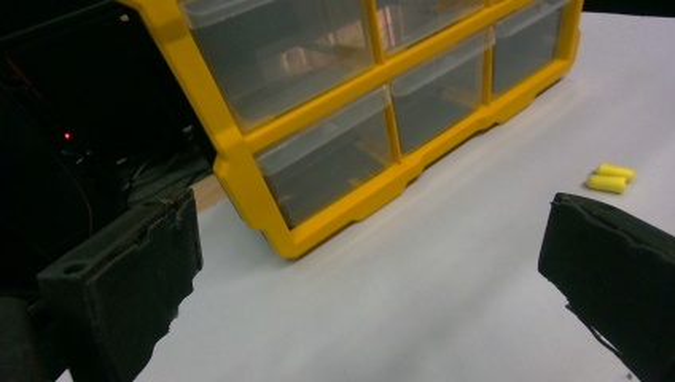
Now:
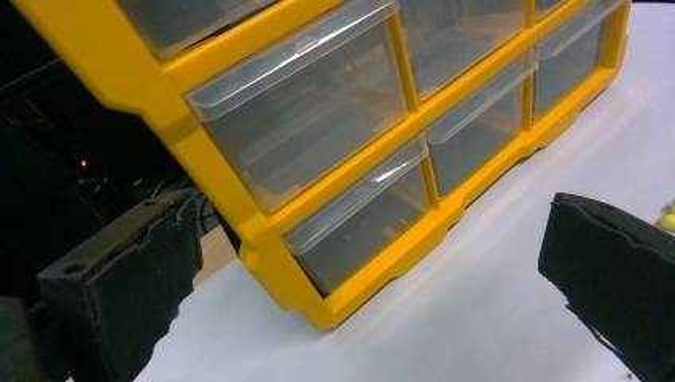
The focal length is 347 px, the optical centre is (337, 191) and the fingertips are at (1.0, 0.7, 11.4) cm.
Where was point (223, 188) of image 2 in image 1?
[205, 96]
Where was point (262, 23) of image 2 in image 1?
out of view
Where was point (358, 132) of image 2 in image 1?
[328, 77]
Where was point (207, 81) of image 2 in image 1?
out of view
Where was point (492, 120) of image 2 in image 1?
[456, 95]
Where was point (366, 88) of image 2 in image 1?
[340, 45]
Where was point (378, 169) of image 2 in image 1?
[344, 110]
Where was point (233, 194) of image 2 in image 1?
[213, 103]
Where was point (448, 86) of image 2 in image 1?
[412, 47]
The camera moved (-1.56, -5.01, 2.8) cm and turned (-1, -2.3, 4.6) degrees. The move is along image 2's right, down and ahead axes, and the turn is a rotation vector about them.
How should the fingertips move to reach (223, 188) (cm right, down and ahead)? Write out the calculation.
In image 1: (205, 96)
Lens distortion: small
Corrected for the turn = (205, 96) rotated by (1, 2.3, -4.6) degrees = (213, 101)
Parallax in y = 101 - 188 = -87 px
Pixels from centre = 101 - 191 = -90 px
Depth = (focal length × move down - pixels from centre × move ahead) / parallax = (347 × (-5.01) - (-90) × 2.8) / (-87) = (-1738.47 - (-252)) / (-87) = -1486.47 / (-87) = 17.1 cm
Right of the camera = (x - centre x) × depth / focal length = (223 - 337) × 17.1 / 347 = -5.6 cm
Down from the camera = (y - centre y) × depth / focal length = (188 - 191) × 17.1 / 347 = -0.1 cm
Offset = (right, down, depth) - fingertips = (-5.6, -0.1, 17.1) - (1.0, 0.7, 11.4) = (-6.6, -0.8, 5.7) cm
Would closing now pinch that exact spot? no
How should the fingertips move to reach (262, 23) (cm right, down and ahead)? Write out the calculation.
In image 1: out of view, so can't triangulate
Estimated depth ≈ 15.2 cm
Right of the camera = (x - centre x) × depth / focal length = (262 - 337) × 15.2 / 347 = -3.3 cm
Down from the camera = (y - centre y) × depth / focal length = (23 - 191) × 15.2 / 347 = -7.4 cm
Offset = (right, down, depth) - fingertips = (-3.3, -7.4, 15.2) - (1.0, 0.7, 11.4) = (-4.3, -8.1, 3.8) cm
Would closing now pinch that exact spot? no
